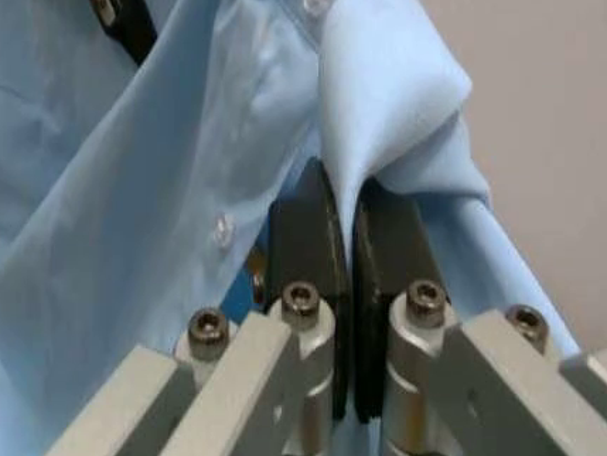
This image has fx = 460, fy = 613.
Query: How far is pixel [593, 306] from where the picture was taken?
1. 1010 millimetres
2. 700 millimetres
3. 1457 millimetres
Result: 2
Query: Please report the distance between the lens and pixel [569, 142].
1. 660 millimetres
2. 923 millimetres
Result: 1
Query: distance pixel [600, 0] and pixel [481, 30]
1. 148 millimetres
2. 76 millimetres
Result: 1
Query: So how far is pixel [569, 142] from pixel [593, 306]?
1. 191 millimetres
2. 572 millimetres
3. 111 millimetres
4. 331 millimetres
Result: 1
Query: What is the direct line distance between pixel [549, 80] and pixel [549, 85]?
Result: 6 millimetres
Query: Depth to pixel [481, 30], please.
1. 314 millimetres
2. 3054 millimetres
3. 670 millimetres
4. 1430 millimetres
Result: 3
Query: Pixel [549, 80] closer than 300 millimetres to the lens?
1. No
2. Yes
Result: 1
